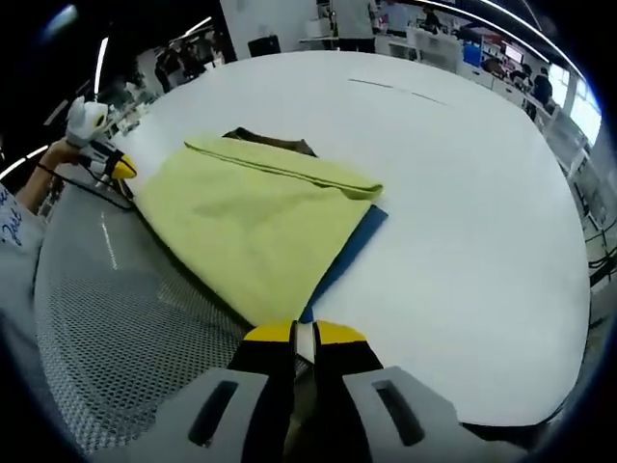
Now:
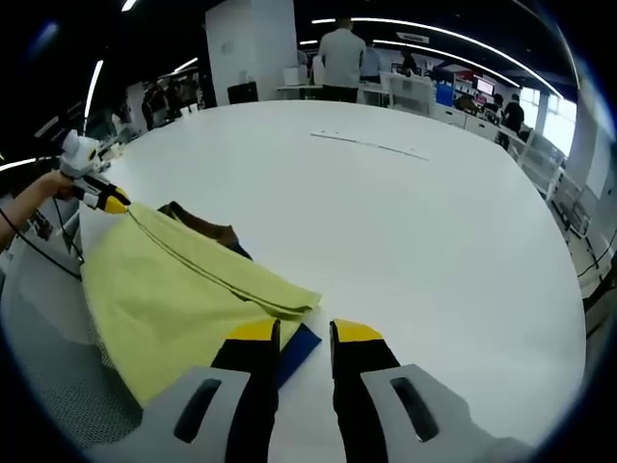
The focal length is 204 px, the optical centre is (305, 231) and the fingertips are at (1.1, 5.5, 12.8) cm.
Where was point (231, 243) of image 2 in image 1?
[306, 151]
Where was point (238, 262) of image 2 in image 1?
[315, 161]
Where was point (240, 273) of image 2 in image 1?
[318, 168]
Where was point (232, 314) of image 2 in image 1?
[317, 196]
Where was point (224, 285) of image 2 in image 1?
[304, 178]
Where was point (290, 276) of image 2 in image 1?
[358, 171]
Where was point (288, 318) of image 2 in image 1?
[362, 198]
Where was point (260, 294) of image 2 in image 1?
[337, 180]
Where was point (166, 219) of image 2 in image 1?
[234, 141]
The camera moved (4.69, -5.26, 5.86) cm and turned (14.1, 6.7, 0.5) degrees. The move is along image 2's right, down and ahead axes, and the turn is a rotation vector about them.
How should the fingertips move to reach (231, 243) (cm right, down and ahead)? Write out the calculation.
In image 1: (306, 151)
Lens distortion: small
Without the rotation = (306, 151) rotated by (-14.1, -6.7, -0.5) degrees = (282, 205)
Parallax in x = 282 - 231 = 51 px
Pixels from centre = 282 - 305 = -23 px
Depth = (focal length * move right - pixels from centre * move ahead) / parallax = (204 * 4.69 - (-23) * 5.86) / 51 = (956.76 - (-134.78)) / 51 = 1091.54 / 51 = 21.4 cm
Right of the camera ~ -8.1 cm
Down from the camera ~ 1.3 cm
From the fingertips = (right, down, depth) - fingertips = (-8.1, 1.3, 21.4) - (1.1, 5.5, 12.8) = (-9.2, -4.2, 8.6) cm
If I closed now, would that point be between the fingertips? no
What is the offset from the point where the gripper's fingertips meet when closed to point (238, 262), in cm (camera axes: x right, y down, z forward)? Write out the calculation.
In image 1: (315, 161)
Lens distortion: small
Without the rotation = (315, 161) rotated by (-14.1, -6.7, -0.5) degrees = (291, 214)
Parallax in x = 291 - 238 = 53 px
Pixels from centre = 291 - 305 = -14 px
Depth = (focal length * move right - pixels from centre * move ahead) / parallax = (204 * 4.69 - (-14) * 5.86) / 53 = (956.76 - (-82.04)) / 53 = 1038.8 / 53 = 19.6 cm
Right of the camera ~ -6.7 cm
Down from the camera ~ 3.1 cm
From the fingertips = (right, down, depth) - fingertips = (-6.7, 3.1, 19.6) - (1.1, 5.5, 12.8) = (-7.8, -2.4, 6.8) cm
If I closed now, would that point be between the fingertips? no
